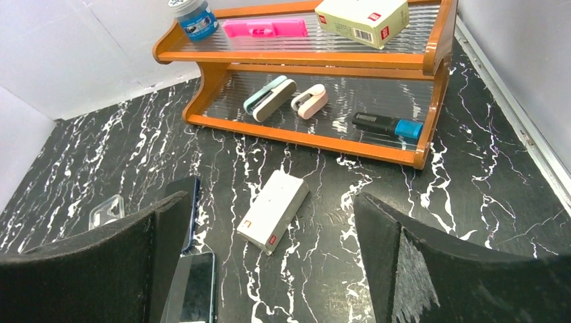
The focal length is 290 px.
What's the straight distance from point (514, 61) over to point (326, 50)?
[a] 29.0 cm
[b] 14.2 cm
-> [a] 29.0 cm
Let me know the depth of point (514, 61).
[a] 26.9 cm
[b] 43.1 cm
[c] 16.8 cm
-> [b] 43.1 cm
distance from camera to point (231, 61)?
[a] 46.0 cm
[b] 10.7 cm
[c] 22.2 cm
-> [a] 46.0 cm
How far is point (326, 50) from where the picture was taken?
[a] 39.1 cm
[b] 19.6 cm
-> [a] 39.1 cm
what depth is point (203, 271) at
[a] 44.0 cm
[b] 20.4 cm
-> [a] 44.0 cm
